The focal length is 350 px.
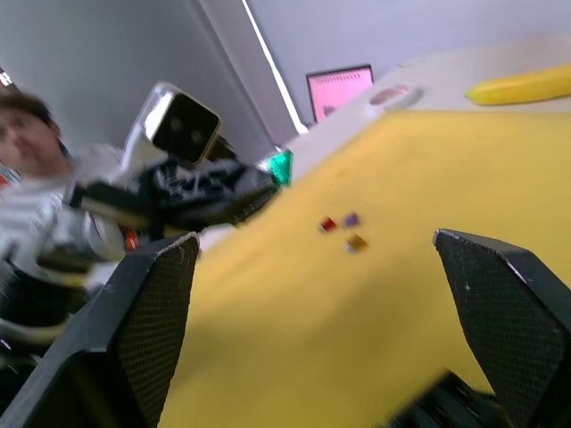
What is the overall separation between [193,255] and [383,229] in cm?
28.7

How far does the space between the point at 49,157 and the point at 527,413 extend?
41.20 inches

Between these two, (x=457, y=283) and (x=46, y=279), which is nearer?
(x=457, y=283)

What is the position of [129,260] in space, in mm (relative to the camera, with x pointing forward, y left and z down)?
(73, 32, 11)

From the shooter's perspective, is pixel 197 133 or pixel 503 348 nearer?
pixel 503 348

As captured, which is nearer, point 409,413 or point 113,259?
point 409,413

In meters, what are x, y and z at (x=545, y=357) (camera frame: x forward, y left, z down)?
(0.062, -0.046, 0.026)

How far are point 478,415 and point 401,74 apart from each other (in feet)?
2.638

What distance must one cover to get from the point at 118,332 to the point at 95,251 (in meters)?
0.221

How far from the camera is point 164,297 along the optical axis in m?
0.076

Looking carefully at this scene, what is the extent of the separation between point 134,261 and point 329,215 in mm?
367

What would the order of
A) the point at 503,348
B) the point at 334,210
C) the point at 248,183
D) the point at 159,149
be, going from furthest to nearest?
the point at 334,210 > the point at 159,149 > the point at 248,183 > the point at 503,348

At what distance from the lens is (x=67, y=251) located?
26.0 cm

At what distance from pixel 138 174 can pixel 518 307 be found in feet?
0.678

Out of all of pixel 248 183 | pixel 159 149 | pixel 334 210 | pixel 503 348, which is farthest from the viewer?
pixel 334 210

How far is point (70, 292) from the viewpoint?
0.953ft

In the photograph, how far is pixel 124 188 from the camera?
0.640 ft

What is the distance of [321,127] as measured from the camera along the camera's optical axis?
0.776m

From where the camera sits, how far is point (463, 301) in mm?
91

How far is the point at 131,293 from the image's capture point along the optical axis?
0.212 feet

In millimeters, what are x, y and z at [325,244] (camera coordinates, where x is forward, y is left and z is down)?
(385, -44, 38)

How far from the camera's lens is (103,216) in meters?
0.181

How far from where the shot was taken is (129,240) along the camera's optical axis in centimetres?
20.6
